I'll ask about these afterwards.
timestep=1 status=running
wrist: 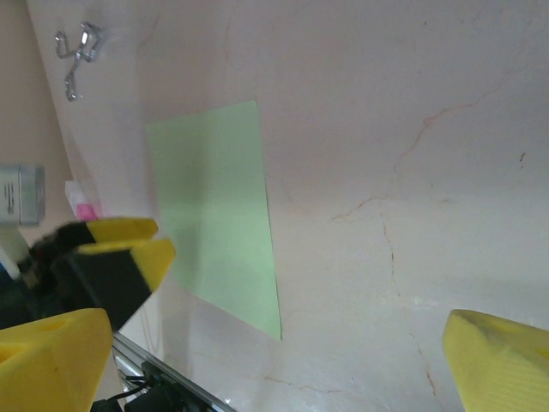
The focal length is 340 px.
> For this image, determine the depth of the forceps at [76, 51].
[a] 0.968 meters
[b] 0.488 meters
b
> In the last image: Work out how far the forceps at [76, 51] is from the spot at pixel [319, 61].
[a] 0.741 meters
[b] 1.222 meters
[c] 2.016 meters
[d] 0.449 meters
d
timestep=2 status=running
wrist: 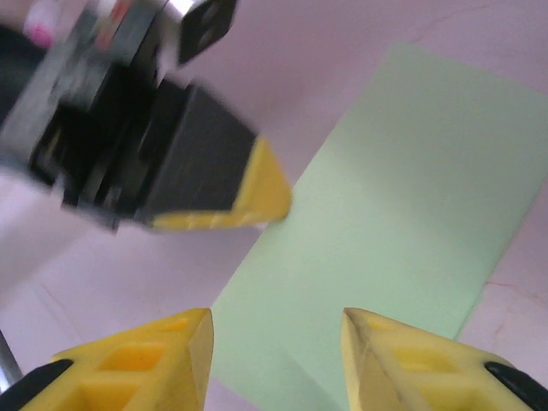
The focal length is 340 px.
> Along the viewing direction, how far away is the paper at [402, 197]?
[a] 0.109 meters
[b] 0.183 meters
b
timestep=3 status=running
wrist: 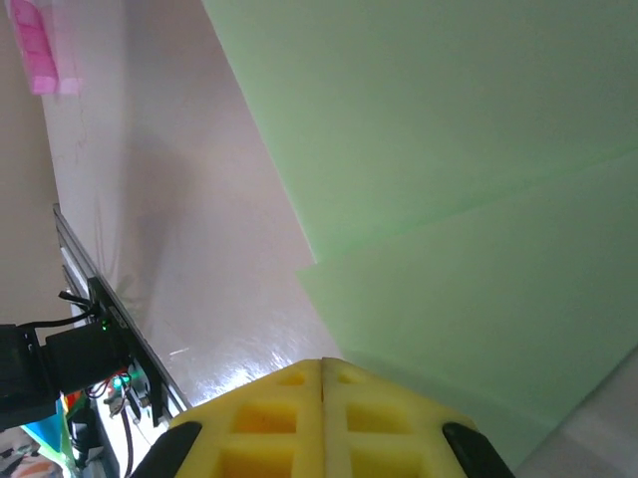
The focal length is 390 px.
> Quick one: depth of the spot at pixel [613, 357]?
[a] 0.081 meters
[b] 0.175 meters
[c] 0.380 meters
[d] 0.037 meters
a
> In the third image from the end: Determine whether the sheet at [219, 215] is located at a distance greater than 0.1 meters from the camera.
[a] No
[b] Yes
b
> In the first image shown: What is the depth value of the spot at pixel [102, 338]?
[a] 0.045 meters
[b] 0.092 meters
b
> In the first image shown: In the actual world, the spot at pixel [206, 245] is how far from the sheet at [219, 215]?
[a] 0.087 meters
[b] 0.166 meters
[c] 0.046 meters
c
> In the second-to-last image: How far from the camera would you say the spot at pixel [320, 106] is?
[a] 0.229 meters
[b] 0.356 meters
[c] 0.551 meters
a
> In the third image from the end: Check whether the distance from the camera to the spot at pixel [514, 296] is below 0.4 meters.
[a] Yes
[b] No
a
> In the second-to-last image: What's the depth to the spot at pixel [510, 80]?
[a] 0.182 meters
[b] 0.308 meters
a
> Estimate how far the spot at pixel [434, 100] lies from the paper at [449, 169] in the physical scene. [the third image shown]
0.018 meters
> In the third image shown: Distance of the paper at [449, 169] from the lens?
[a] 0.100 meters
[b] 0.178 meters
a
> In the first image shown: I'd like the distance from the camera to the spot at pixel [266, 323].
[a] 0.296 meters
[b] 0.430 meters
a
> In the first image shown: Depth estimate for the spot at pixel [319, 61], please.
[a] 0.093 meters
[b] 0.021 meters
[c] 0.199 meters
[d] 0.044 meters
c
